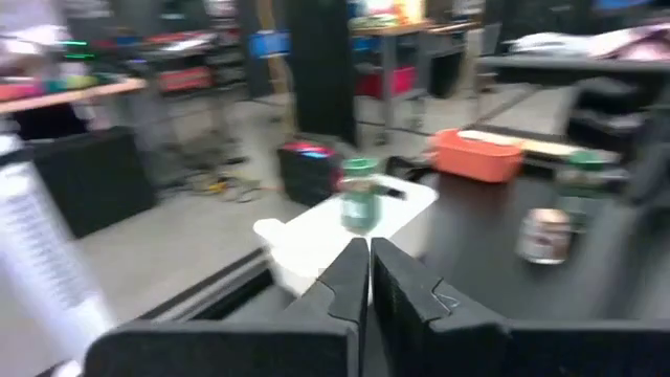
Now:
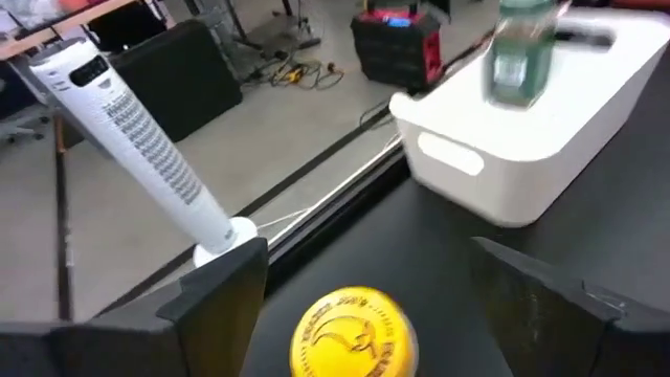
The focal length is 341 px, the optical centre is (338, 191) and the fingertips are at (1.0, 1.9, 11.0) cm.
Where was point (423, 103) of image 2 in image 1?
[287, 226]
